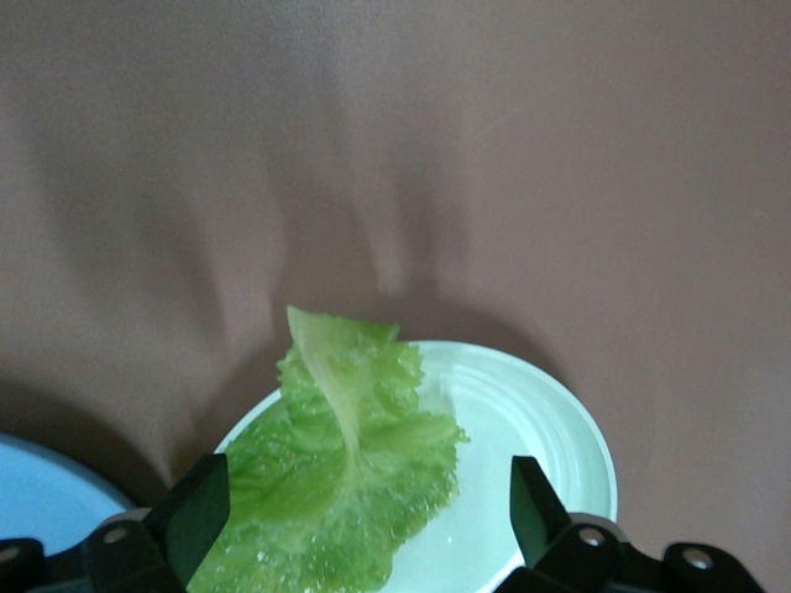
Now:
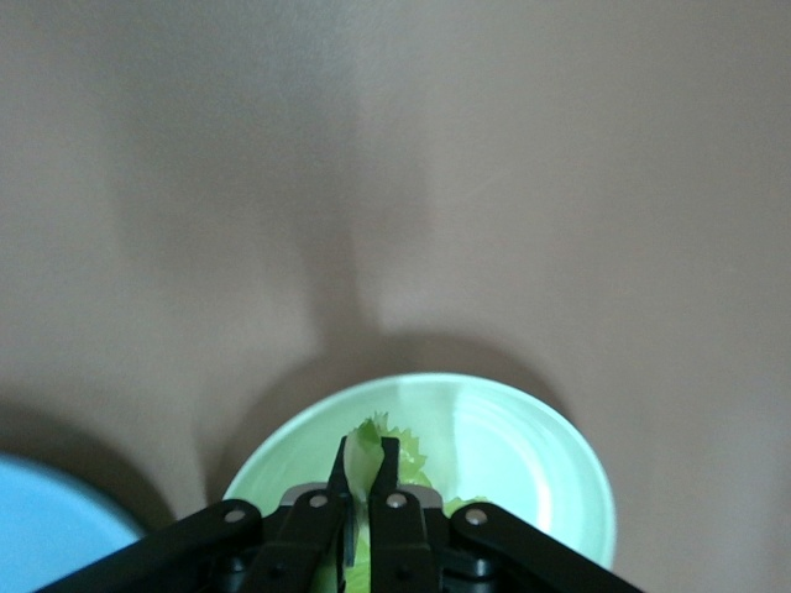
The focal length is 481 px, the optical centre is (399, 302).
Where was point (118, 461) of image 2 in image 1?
[110, 434]
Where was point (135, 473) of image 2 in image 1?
[130, 447]
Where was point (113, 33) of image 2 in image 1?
out of view
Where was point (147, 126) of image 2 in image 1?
[126, 53]
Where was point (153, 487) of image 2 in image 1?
[151, 461]
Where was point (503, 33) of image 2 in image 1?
out of view
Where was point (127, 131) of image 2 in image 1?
[104, 58]
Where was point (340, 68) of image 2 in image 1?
out of view
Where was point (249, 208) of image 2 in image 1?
[245, 147]
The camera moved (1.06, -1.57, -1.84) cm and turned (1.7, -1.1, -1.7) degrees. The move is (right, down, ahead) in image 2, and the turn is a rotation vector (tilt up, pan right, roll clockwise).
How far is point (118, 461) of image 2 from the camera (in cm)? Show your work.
Same point in image 1: (110, 434)
Lens distortion: small
With the camera's turn undone = (110, 434) rotated by (-1.7, 1.1, 1.7) degrees = (116, 439)
Disparity in y = 439 - 461 = -22 px
Pixels from centre = 439 - 302 = 137 px
Depth = (focal length · move down - pixels from centre · move ahead) / disparity = (481 · (-1.57) - 137 · (-1.84)) / (-22) = (-755.17 - (-252.08)) / (-22) = -503.09 / (-22) = 22.9 cm
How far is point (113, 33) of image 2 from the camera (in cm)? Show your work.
Same point in image 1: out of view, so can't triangulate
Depth ≈ 18.3 cm
